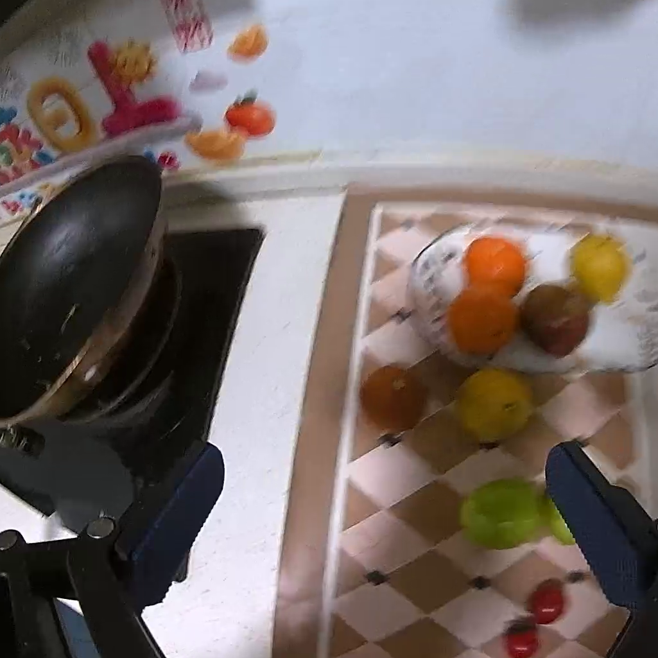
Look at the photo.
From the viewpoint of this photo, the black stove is 32.6 centimetres away.
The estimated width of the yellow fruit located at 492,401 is 6.0 centimetres.
